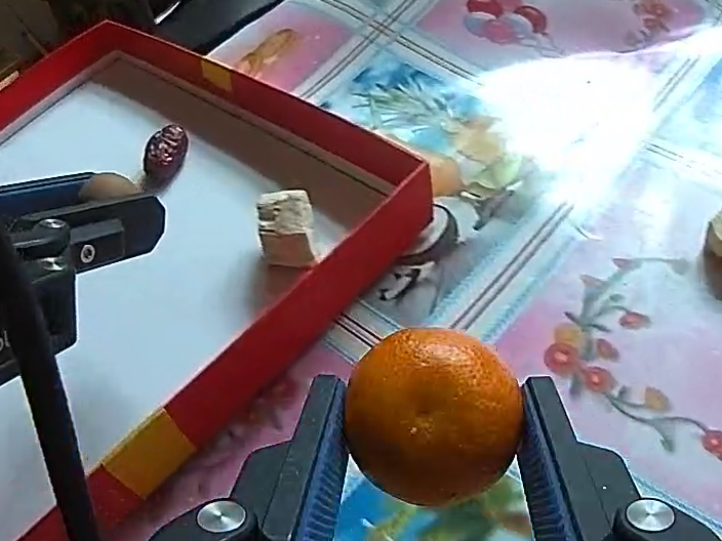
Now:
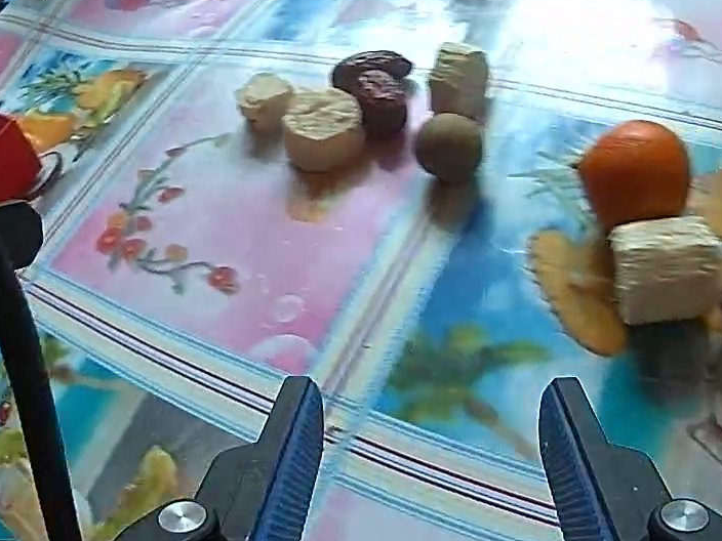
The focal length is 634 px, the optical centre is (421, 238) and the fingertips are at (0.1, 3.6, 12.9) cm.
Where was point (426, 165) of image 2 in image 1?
out of view
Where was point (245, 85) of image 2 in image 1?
[718, 215]
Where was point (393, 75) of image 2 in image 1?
out of view
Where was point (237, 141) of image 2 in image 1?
[696, 273]
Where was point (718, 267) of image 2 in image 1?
out of view
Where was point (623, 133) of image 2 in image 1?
out of view
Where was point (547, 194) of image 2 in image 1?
out of view
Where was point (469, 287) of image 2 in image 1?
out of view
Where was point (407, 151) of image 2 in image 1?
out of view
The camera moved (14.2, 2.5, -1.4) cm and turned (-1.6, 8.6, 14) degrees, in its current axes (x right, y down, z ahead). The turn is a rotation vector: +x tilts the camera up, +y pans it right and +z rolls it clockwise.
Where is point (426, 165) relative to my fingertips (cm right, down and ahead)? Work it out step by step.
In image 1: out of view, so can't triangulate
Estimated depth: about 20.4 cm
Right of the camera = (x - centre x) * depth / focal length = (426 - 421) * 20.4 / 634 = 0.2 cm
Down from the camera = (y - centre y) * depth / focal length = (165 - 238) * 20.4 / 634 = -2.3 cm
From the fingertips = (right, down, depth) - fingertips = (0.2, -2.3, 20.4) - (0.1, 3.6, 12.9) = (0.1, -5.9, 7.5) cm
Between the fingers? no
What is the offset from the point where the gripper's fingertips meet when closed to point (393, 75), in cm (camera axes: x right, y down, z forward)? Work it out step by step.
In image 1: out of view, so can't triangulate
Estimated depth: about 24.1 cm
Right of the camera: about -1.1 cm
Down from the camera: about -6.4 cm
From the fingertips = (right, down, depth) - fingertips = (-1.1, -6.4, 24.1) - (0.1, 3.6, 12.9) = (-1.2, -10.0, 11.2) cm
Between the fingers? no
